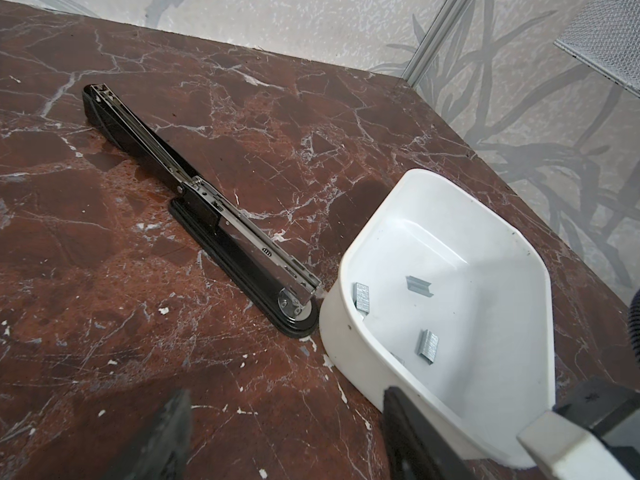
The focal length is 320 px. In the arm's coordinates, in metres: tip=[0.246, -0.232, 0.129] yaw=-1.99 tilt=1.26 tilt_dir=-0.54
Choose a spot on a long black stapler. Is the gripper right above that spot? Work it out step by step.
Long black stapler: pixel (267, 272)
Going straight down, the gripper lands at: (206, 478)
Gap right in the image ≈ 0.024 m
Gap up in the image ≈ 0.120 m
Image right, in the arm's axes = (cos(yaw), sin(yaw)) = (cos(-1.99), sin(-1.99)) = (-0.407, -0.913)
Image up, in the arm's axes = (-sin(yaw), cos(yaw)) = (0.913, -0.407)
Move = gap right × image right + gap up × image up = 0.024 × (-0.407, -0.913) + 0.120 × (0.913, -0.407) = (0.100, -0.071) m
Target = tip + move = (0.246, -0.232) + (0.100, -0.071) = (0.346, -0.303) m
Distance to move = √(0.100² + (-0.071)²) = 0.123 m
Lined up (within 0.02 m)? 0.123 ≥ 0.02, so no
